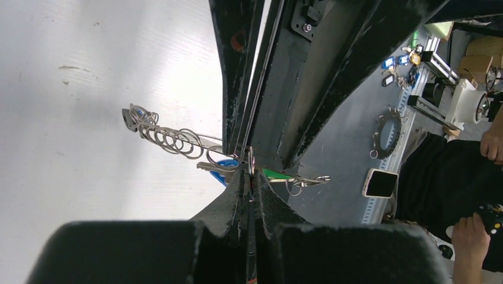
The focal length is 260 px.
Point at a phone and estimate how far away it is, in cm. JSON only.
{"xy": [381, 178], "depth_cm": 71.5}
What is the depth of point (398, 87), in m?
0.68
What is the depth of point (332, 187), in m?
0.61
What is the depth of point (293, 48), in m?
0.44
